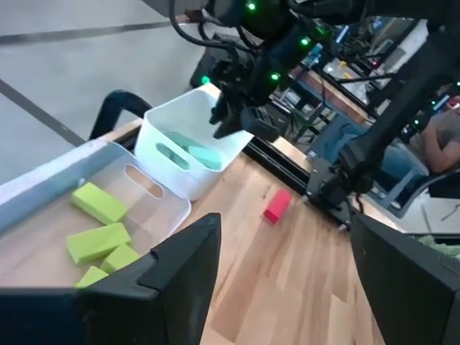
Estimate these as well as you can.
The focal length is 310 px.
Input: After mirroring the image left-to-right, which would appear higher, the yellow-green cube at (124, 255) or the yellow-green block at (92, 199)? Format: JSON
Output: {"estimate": "the yellow-green block"}
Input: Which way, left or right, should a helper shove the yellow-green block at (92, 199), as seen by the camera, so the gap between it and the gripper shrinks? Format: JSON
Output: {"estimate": "right"}
